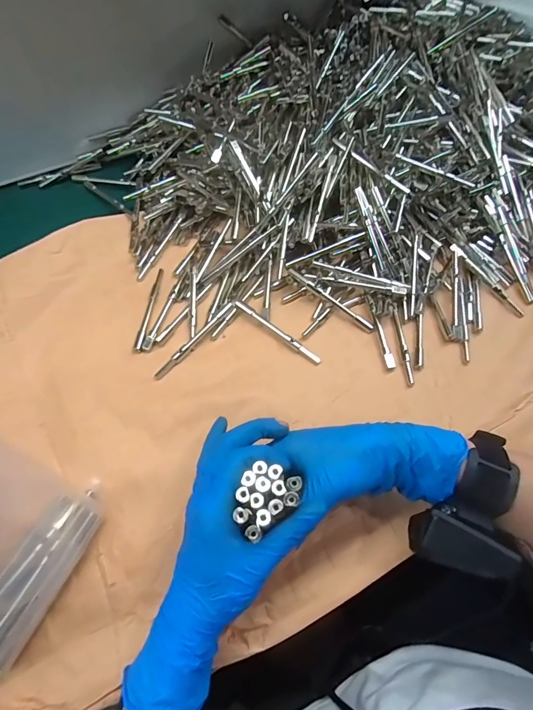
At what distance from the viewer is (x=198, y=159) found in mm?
508

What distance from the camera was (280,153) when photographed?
1.557 ft

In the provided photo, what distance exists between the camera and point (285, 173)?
47.6 centimetres

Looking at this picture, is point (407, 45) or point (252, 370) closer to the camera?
point (252, 370)

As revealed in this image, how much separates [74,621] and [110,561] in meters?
0.045

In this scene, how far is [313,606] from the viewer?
0.303 meters

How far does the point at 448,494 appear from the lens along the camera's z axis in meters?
0.282

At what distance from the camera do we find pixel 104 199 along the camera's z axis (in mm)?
521

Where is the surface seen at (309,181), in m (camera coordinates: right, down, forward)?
(0.050, -0.199, 0.454)

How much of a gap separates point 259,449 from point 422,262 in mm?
323

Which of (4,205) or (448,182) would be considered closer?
(448,182)

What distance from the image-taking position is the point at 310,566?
32.3 centimetres

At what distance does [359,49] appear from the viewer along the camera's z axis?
1.708ft

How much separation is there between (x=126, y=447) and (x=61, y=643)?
0.150 meters

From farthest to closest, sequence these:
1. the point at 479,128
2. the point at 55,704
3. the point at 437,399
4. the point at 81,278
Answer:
the point at 479,128 → the point at 81,278 → the point at 437,399 → the point at 55,704

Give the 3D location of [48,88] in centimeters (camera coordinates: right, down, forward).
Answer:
(-31.8, -39.0, 57.8)

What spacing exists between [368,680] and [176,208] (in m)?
0.538

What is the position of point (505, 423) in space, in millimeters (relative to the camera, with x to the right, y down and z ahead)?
(229, 65, 379)

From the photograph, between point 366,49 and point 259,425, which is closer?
point 259,425

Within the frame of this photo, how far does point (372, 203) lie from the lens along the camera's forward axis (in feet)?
1.510

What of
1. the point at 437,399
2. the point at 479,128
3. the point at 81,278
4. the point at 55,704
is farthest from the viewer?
the point at 479,128

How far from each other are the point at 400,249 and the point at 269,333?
0.183 m

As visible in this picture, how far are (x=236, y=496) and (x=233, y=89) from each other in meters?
0.529
